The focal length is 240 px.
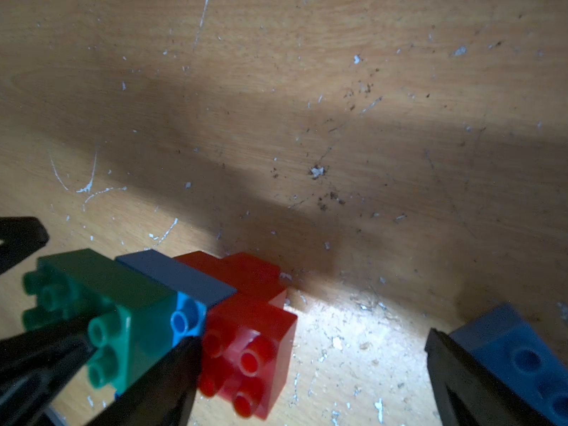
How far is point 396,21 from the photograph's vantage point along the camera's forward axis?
10.8cm

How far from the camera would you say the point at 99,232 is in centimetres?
23.9

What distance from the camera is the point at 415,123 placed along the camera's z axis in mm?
106

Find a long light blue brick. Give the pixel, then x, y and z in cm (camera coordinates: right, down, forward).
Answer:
[528,361], at (8.6, 4.9, 7.5)

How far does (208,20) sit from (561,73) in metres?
0.188

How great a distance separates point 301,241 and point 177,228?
4.05 inches

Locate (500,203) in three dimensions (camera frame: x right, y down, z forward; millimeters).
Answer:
(91, -4, 91)

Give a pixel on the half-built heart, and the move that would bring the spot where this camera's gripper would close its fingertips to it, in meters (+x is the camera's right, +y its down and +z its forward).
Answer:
(244,323), offset (-0.024, -0.012, -0.006)

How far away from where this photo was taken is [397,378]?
0.115 m

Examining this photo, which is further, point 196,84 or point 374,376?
point 196,84

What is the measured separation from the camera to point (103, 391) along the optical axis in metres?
0.253

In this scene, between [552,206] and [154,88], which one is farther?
[154,88]

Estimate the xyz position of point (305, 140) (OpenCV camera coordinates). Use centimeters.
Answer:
(1.3, -3.8, 13.3)

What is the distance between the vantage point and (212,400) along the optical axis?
18.1cm

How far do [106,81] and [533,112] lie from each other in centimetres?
29.4

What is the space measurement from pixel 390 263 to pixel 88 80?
0.960 feet

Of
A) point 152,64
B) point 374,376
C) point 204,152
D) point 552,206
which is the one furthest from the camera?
point 152,64

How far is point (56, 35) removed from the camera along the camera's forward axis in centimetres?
25.6

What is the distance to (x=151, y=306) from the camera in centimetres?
9.1
